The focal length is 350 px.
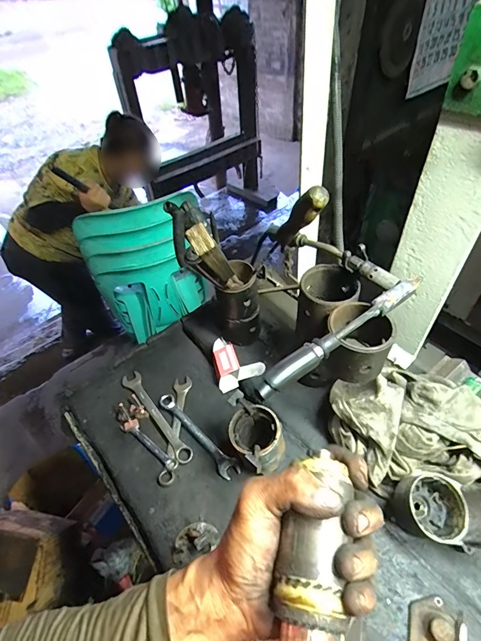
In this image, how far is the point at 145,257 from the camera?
1.094 m

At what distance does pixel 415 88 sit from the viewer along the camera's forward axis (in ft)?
6.357

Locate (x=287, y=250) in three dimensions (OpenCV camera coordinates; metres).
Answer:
(0.091, -0.136, 0.685)

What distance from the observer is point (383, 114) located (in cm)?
195.1

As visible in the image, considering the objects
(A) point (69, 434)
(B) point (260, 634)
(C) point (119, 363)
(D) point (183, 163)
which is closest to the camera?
(B) point (260, 634)

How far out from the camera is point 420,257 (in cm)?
72.1

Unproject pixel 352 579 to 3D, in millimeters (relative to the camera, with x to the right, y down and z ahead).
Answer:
(65, 149, 204)

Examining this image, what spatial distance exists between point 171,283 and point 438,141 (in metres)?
0.877

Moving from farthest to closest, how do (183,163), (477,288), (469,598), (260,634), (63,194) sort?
(183,163) → (63,194) → (477,288) → (469,598) → (260,634)

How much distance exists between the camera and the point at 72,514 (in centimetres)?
123.9

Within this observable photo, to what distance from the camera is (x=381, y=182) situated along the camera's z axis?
1.876 m

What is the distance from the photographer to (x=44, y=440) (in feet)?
5.450

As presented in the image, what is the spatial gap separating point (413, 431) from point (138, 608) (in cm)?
39.4

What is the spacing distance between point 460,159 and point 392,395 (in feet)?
1.302

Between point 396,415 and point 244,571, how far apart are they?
13.76 inches

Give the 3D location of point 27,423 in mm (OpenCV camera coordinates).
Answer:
(-1020, 495, 1692)

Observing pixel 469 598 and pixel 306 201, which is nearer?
pixel 306 201

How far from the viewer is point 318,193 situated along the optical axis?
398 mm

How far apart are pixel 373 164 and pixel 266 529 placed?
204.4 centimetres

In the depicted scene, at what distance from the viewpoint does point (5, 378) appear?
7.251 ft

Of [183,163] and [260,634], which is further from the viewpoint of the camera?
[183,163]

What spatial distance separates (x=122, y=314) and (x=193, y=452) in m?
0.877

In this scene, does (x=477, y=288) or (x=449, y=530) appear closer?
(x=449, y=530)
